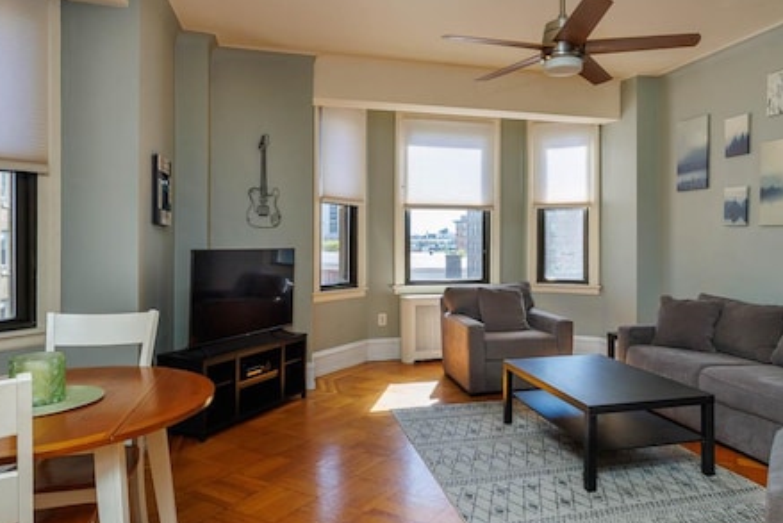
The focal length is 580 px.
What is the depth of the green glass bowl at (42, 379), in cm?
166.6
